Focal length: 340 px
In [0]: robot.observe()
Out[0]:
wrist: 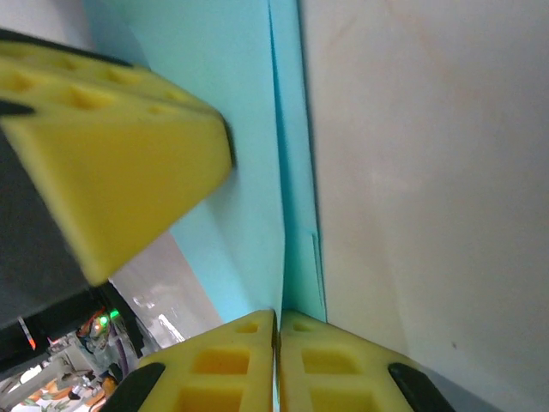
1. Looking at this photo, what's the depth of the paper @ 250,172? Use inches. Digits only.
3.1
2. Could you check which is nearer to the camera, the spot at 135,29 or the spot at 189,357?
spot at 189,357
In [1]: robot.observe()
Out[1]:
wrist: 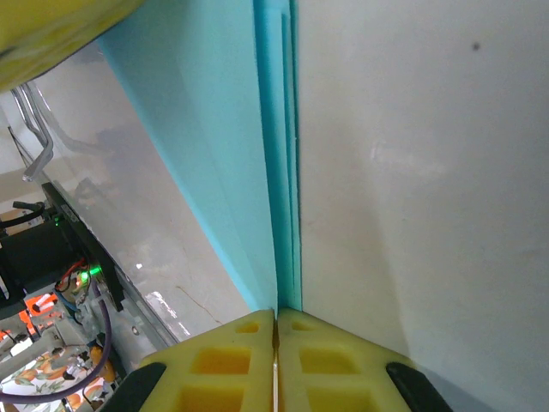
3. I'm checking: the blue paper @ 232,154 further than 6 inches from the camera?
no
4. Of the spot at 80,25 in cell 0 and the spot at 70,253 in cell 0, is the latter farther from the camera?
no
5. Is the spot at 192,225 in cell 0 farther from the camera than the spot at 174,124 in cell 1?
yes
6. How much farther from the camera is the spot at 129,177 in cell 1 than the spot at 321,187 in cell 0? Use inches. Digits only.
3.5
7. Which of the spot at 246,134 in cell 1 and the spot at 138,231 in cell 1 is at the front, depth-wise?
spot at 246,134 in cell 1
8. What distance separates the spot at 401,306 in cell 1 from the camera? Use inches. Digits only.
2.4
